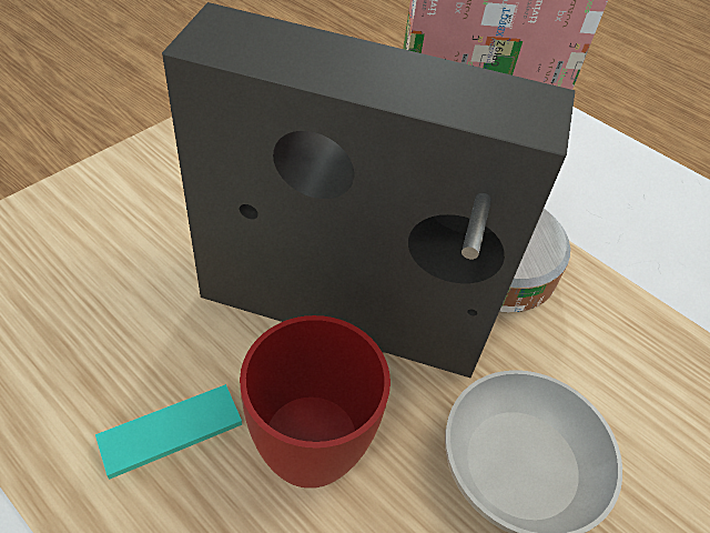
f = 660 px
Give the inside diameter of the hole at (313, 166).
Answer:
4.0 centimeters
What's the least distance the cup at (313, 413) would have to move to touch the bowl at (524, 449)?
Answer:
3.9 centimeters
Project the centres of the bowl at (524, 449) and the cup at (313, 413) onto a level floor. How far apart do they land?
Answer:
11.8 centimeters
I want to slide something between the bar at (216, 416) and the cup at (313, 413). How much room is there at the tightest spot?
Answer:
1.3 centimeters
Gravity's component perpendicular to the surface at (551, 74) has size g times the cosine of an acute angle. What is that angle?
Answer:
90°
